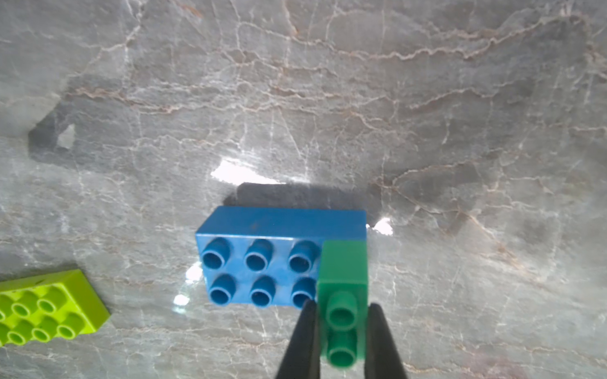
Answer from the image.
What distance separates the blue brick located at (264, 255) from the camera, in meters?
The camera is 0.105 m from the blue brick located at (264, 255).

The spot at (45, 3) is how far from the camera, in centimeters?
The camera is 10.7 cm from the spot at (45, 3).

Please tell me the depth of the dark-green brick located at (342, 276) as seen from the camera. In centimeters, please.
Close to 9.0 cm.

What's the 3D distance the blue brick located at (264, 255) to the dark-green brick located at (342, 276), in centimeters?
It's about 3.1 cm.

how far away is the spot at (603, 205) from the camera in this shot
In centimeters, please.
It's about 9.3 cm away.

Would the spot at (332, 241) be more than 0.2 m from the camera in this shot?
nope

